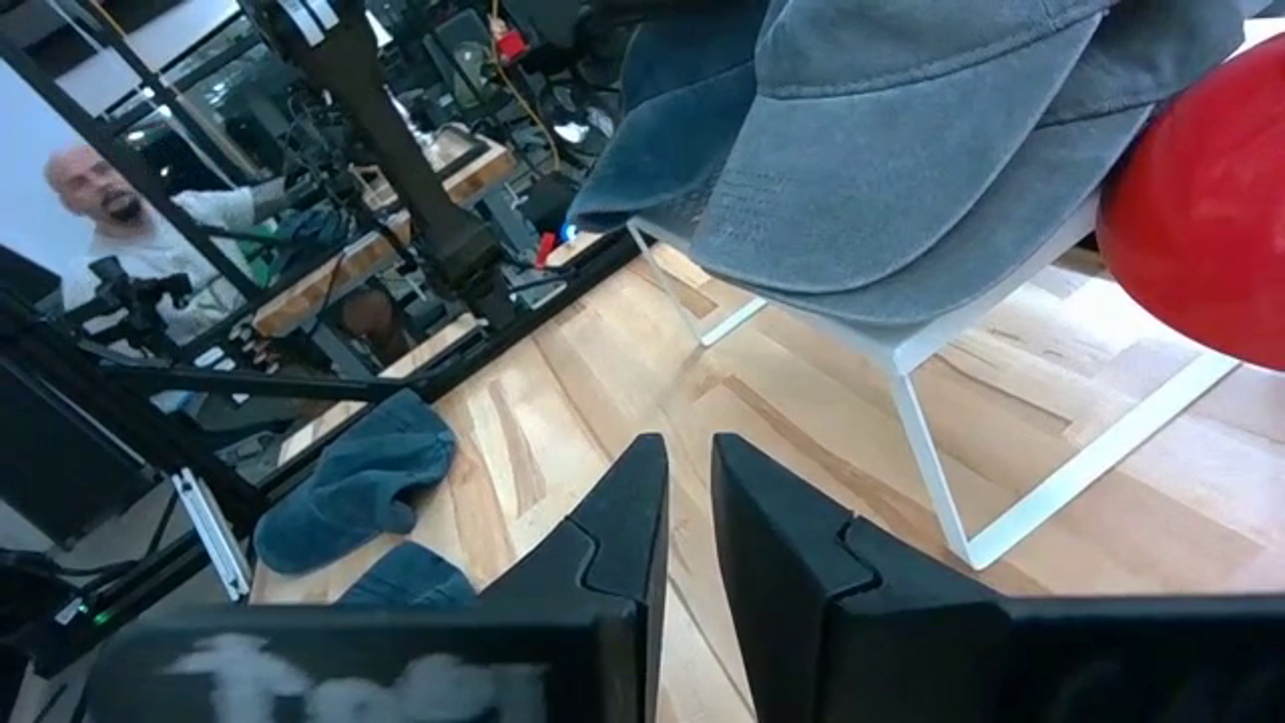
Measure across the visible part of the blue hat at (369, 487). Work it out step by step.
Physical size: about 21.1 cm
Opposite edges: (284, 573), (439, 418)
Size in pixels = sqrt((439 - 284)^2 + (573 - 418)^2) = 219 px
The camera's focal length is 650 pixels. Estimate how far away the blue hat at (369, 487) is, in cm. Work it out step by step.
Depth = focal length * physical size / size in pixels = 650 * 21.1 / 219 = 62.6 cm
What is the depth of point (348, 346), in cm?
193.6
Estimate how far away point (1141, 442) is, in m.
0.327
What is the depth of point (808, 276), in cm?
22.7
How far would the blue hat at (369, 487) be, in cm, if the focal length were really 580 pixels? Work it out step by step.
Depth = focal length * physical size / size in pixels = 580 * 21.1 / 219 = 55.9 cm
